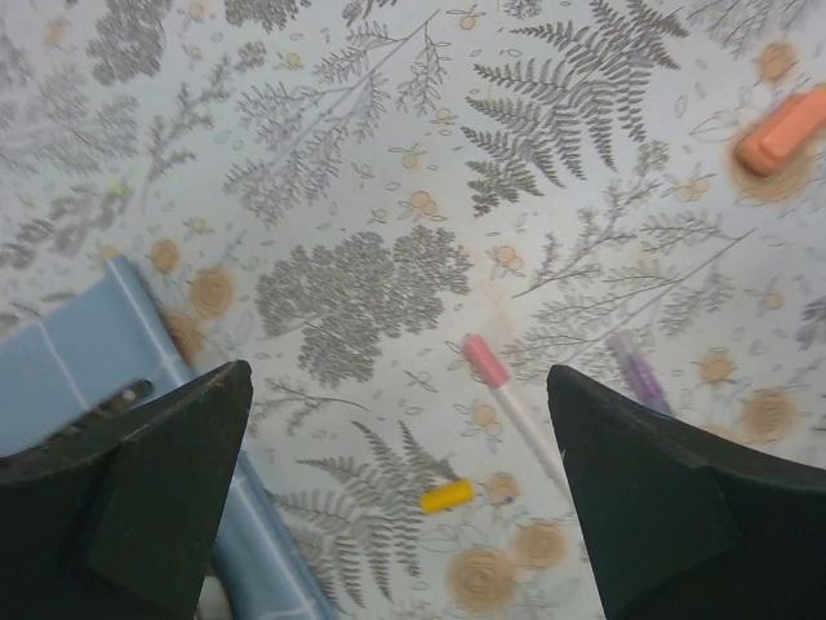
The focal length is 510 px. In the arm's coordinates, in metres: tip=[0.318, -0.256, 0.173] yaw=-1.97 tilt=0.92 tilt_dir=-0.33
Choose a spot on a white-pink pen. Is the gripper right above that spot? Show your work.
White-pink pen: at (480, 355)
Going straight down, the gripper lands at: (426, 355)
Offset right in the image ≈ 0.031 m
Offset up in the image ≈ 0.000 m
Image right, in the arm's axes = (cos(yaw), sin(yaw)) = (cos(-1.97), sin(-1.97)) = (-0.389, -0.921)
Image up, in the arm's axes = (-sin(yaw), cos(yaw)) = (0.921, -0.389)
Move = offset right * image right + offset up * image up = 0.031 * (-0.389, -0.921) + 0.000 * (0.921, -0.389) = (-0.012, -0.029) m
New position = tip + move = (0.318, -0.256) + (-0.012, -0.029) = (0.306, -0.285) m
Length of the move = sqrt((-0.012)^2 + (-0.029)^2) = 0.031 m
Lined up (within 0.02 m)? 0.031 >= 0.02, so no
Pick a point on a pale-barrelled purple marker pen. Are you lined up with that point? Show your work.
Pale-barrelled purple marker pen: at (640, 377)
Going straight down, the gripper lands at: (426, 355)
Offset right in the image ≈ 0.122 m
Offset up in the image ≈ -0.011 m
Image right, in the arm's axes = (cos(yaw), sin(yaw)) = (cos(-1.97), sin(-1.97)) = (-0.389, -0.921)
Image up, in the arm's axes = (-sin(yaw), cos(yaw)) = (0.921, -0.389)
Move = offset right * image right + offset up * image up = 0.122 * (-0.389, -0.921) + (-0.011) * (0.921, -0.389) = (-0.058, -0.108) m
New position = tip + move = (0.318, -0.256) + (-0.058, -0.108) = (0.260, -0.364) m
Length of the move = sqrt((-0.058)^2 + (-0.108)^2) = 0.123 m
Lined up (within 0.02 m)? 0.123 >= 0.02, so no
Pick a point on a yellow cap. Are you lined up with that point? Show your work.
Yellow cap: at (448, 496)
Going straight down, the gripper lands at: (426, 355)
Offset right in the image ≈ 0.013 m
Offset up in the image ≈ -0.081 m
Image right, in the arm's axes = (cos(yaw), sin(yaw)) = (cos(-1.97), sin(-1.97)) = (-0.389, -0.921)
Image up, in the arm's axes = (-sin(yaw), cos(yaw)) = (0.921, -0.389)
Move = offset right * image right + offset up * image up = 0.013 * (-0.389, -0.921) + (-0.081) * (0.921, -0.389) = (-0.080, 0.020) m
New position = tip + move = (0.318, -0.256) + (-0.080, 0.020) = (0.238, -0.236) m
Length of the move = sqrt((-0.080)^2 + 0.020^2) = 0.082 m
Lined up (within 0.02 m)? 0.082 >= 0.02, so no
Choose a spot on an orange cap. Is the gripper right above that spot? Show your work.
Orange cap: at (767, 149)
Going straight down, the gripper lands at: (426, 355)
Offset right in the image ≈ 0.181 m
Offset up in the image ≈ 0.110 m
Image right, in the arm's axes = (cos(yaw), sin(yaw)) = (cos(-1.97), sin(-1.97)) = (-0.389, -0.921)
Image up, in the arm's axes = (-sin(yaw), cos(yaw)) = (0.921, -0.389)
Move = offset right * image right + offset up * image up = 0.181 * (-0.389, -0.921) + 0.110 * (0.921, -0.389) = (0.031, -0.209) m
New position = tip + move = (0.318, -0.256) + (0.031, -0.209) = (0.349, -0.465) m
Length of the move = sqrt(0.031^2 + (-0.209)^2) = 0.211 m
Lined up (within 0.02 m)? 0.211 >= 0.02, so no
